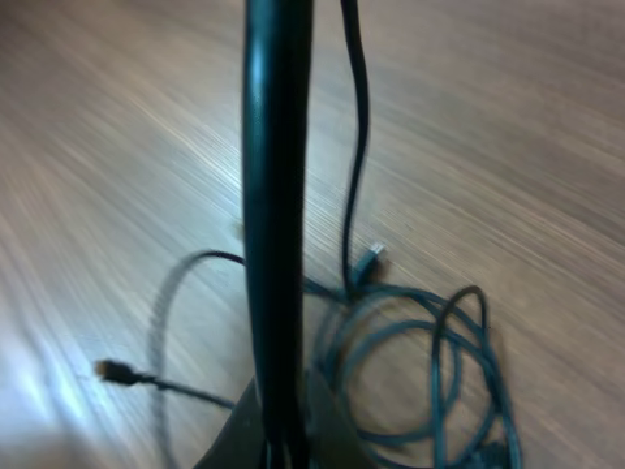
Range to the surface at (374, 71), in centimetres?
43.2 centimeters
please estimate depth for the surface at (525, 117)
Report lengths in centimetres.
38.1 centimeters
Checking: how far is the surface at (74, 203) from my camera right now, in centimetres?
44.4 centimeters
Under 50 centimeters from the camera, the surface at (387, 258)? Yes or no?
yes
